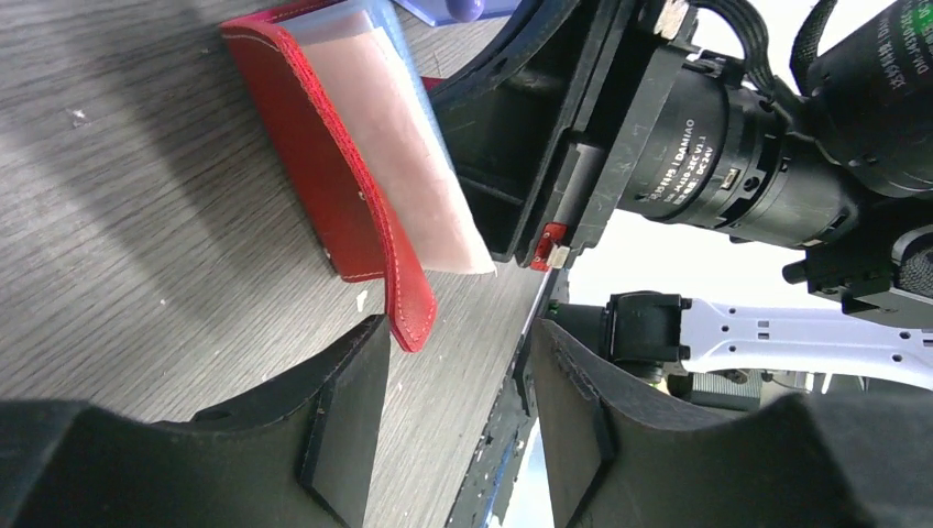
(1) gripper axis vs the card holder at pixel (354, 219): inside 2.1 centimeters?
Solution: No
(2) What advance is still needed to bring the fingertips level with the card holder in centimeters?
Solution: ~4.6 centimeters
